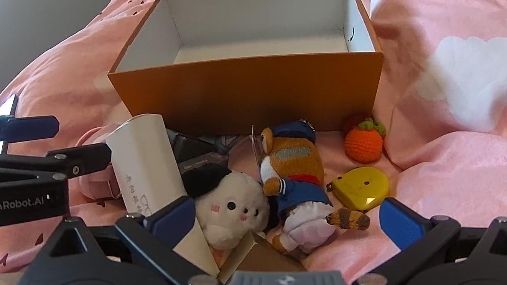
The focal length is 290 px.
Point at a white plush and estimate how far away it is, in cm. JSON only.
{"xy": [224, 226], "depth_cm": 23.7}
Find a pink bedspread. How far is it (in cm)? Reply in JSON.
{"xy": [488, 106], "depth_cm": 22.7}
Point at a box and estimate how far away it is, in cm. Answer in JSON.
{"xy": [251, 28], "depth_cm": 46.8}
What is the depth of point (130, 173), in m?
0.227
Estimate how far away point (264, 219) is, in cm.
26.0
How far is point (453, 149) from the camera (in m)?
0.242
